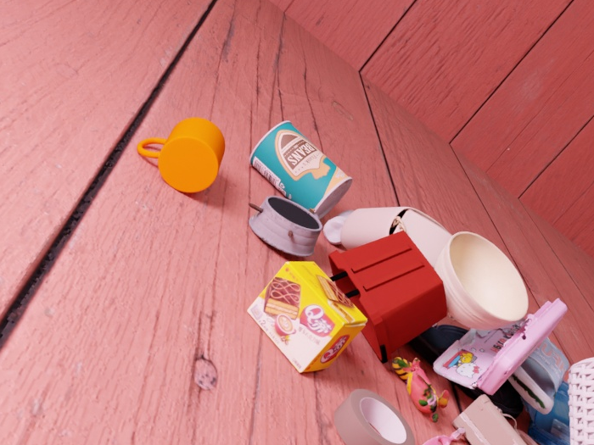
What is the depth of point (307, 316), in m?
0.881
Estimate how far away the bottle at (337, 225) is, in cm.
134.0
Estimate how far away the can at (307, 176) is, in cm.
130.4
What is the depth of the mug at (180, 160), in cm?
106.1
